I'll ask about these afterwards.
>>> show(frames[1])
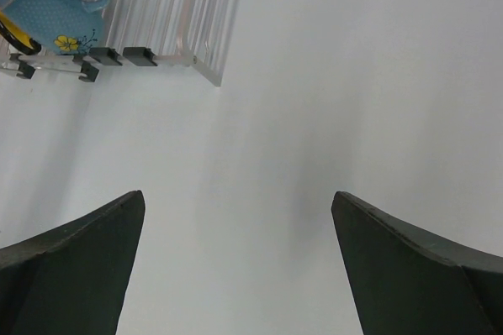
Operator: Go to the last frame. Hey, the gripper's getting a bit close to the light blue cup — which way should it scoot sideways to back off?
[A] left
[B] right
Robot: [B]
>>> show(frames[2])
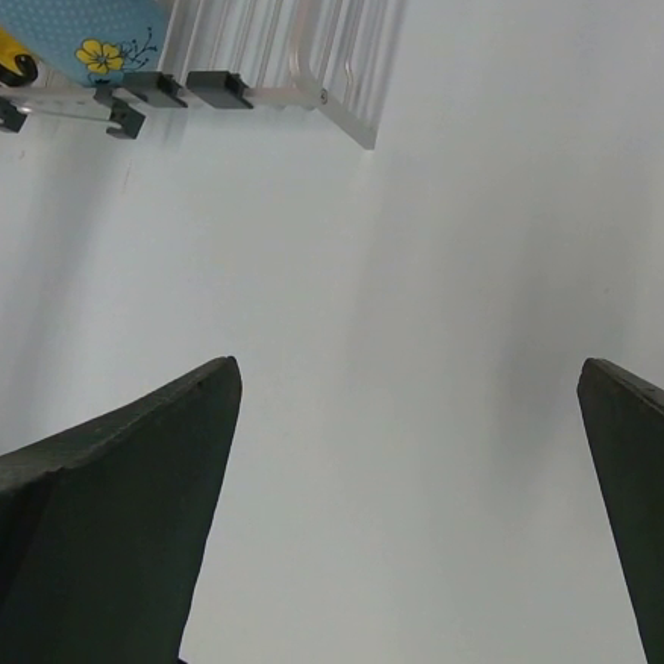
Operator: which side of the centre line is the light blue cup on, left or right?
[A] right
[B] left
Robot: [B]
